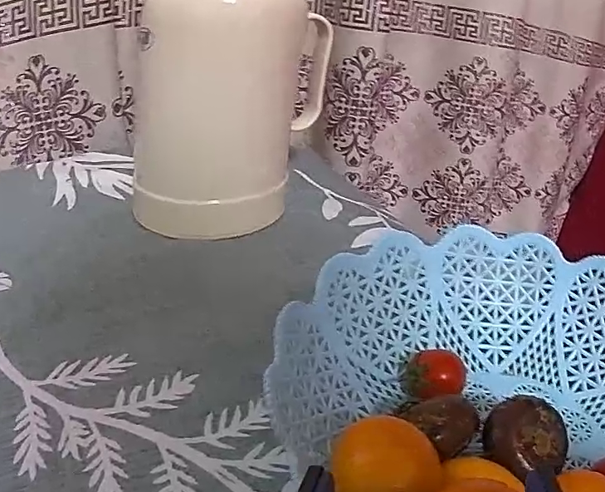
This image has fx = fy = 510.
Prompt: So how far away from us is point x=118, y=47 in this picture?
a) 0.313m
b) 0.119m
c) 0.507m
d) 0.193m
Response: c

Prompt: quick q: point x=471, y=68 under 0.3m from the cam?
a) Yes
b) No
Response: b

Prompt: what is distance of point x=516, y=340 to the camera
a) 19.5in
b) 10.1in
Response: b

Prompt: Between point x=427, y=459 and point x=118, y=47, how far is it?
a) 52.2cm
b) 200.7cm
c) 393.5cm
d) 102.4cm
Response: a

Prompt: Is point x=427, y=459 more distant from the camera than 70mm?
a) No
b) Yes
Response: b

